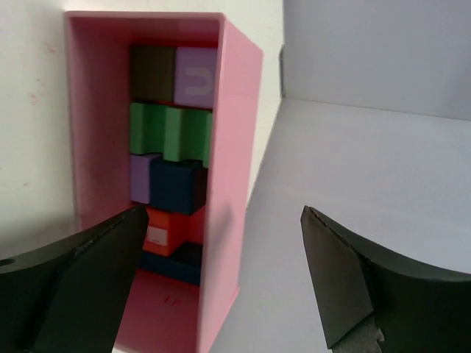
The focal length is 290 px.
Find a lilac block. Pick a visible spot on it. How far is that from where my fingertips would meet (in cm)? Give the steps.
Where the fingertips would meet: at (223, 213), depth ≈ 14.9 cm
Lilac block: at (195, 68), depth ≈ 14.4 cm
Forward = object depth - fingertip depth = 14.4 - 14.9 = -0.5 cm
Right of the fingertips ≈ -1.4 cm
Down from the fingertips ≈ -7.3 cm
Distance = √(forward² + right² + down²) = √((-0.5)² + (-1.4)² + (-7.3)²) = 7.4 cm
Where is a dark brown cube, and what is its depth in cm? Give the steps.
Location: (151, 62)
Edge pixels: (150, 100), (153, 45)
Apparent size = √((153 - 150)² + (100 - 45)²) = 55 px
Real size ≈ 2.8 cm
Depth = focal length × real size / apparent size = 290 × 2.8 / 55 = 14.8 cm
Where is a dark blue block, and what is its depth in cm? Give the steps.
Location: (179, 183)
Edge pixels: (177, 212), (179, 163)
Apparent size = √((179 - 177)² + (212 - 163)²) = 49 px
Real size ≈ 2.9 cm
Depth = focal length × real size / apparent size = 290 × 2.9 / 49 = 17.2 cm
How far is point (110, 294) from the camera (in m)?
0.11
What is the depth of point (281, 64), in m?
0.54
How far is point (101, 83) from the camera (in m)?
0.14
